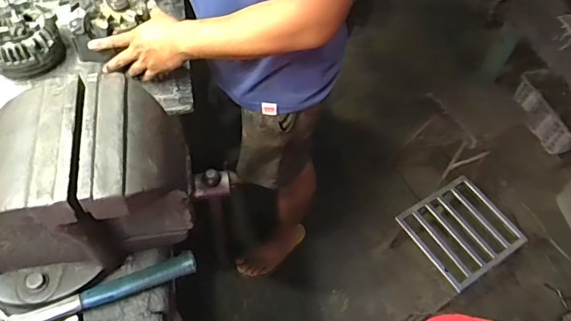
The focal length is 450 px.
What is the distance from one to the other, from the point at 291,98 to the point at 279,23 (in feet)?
0.908

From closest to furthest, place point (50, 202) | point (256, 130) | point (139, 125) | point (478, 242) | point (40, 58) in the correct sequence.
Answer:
point (50, 202) < point (139, 125) < point (40, 58) < point (256, 130) < point (478, 242)

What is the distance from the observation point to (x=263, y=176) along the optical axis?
4.021 feet

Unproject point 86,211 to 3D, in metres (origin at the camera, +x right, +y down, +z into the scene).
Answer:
(-0.234, 0.060, 0.533)

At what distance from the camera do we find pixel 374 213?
68.66 inches

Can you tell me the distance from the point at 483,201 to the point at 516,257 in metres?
0.294

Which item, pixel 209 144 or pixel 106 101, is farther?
pixel 209 144

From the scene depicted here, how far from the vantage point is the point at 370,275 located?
1.643 metres

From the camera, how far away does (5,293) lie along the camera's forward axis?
682mm

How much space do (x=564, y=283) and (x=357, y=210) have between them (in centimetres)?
82.0

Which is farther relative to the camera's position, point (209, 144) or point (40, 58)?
point (209, 144)

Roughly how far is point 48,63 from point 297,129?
54.4 centimetres

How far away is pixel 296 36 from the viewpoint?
72.4 centimetres

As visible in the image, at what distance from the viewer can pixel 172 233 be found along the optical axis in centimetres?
73.3

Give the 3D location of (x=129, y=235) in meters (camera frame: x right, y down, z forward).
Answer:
(-0.245, 0.118, 0.708)

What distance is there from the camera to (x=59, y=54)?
939 mm

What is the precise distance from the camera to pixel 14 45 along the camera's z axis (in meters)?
0.861

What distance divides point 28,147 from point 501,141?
1748mm

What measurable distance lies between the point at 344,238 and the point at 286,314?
34.1 cm

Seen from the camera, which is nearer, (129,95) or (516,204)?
(129,95)

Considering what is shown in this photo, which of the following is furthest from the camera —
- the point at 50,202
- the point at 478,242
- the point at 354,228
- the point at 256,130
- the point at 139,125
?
the point at 354,228

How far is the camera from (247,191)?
5.602 ft

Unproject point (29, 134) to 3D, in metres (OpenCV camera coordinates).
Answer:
(-0.320, -0.033, 0.566)
